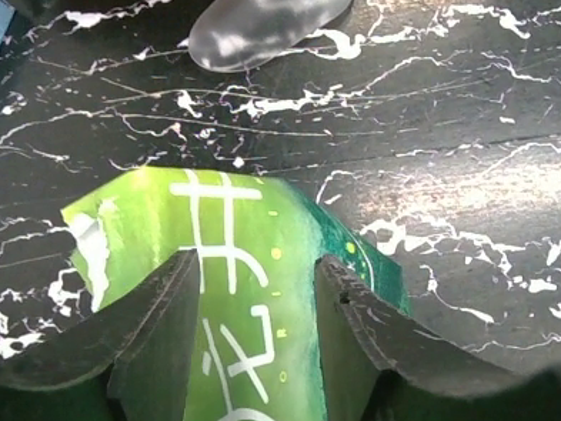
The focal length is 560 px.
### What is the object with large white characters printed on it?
A green packet

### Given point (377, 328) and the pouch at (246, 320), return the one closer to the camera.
Point (377, 328).

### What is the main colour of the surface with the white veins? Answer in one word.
Black

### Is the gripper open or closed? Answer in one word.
Open

